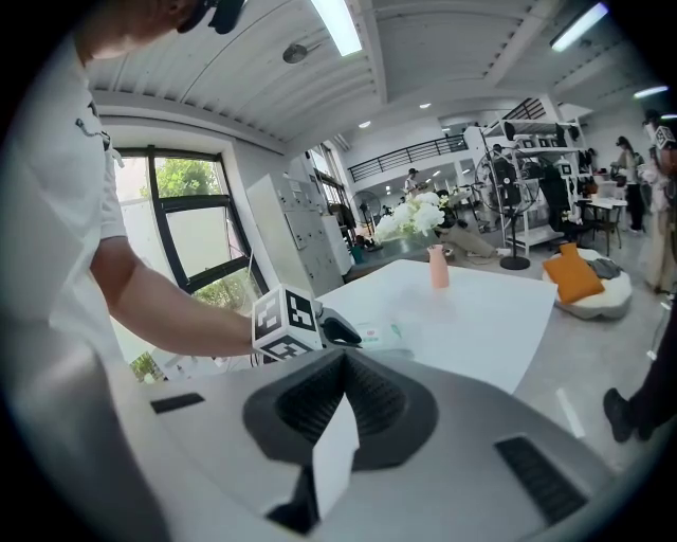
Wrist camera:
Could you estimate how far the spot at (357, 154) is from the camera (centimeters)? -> The spot at (357, 154) sits about 463.3 cm away.
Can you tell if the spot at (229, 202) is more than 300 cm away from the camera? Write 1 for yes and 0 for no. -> 0
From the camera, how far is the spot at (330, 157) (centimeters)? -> About 450.3 cm.
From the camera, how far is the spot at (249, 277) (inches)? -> Maybe 75.6 in.
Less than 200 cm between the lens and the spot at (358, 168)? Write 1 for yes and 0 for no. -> 0
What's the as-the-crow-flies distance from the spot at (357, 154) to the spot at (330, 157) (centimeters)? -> Roughly 90.6 cm in a straight line.
